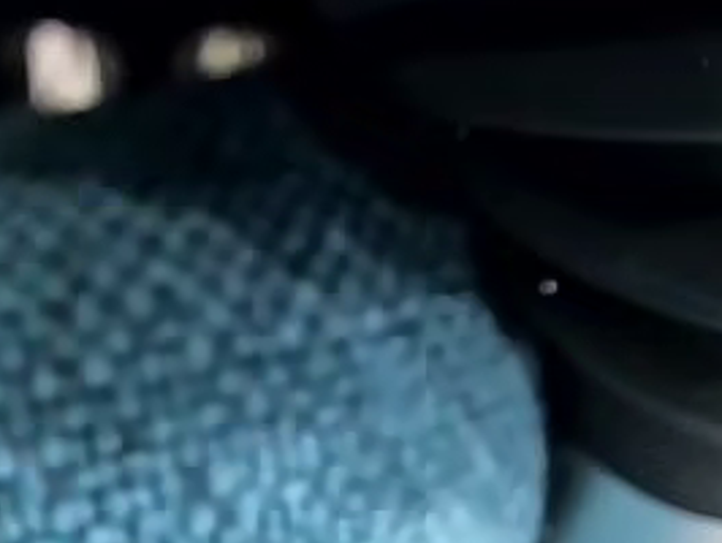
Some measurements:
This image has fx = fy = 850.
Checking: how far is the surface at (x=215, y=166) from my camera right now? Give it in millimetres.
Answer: 67
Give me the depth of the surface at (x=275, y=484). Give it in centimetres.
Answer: 5.8
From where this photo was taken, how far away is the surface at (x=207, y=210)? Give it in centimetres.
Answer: 6.4
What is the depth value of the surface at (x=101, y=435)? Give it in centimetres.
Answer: 5.5
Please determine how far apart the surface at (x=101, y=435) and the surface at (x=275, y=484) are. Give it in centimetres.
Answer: 1.3
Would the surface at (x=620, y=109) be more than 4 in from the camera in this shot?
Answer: nope
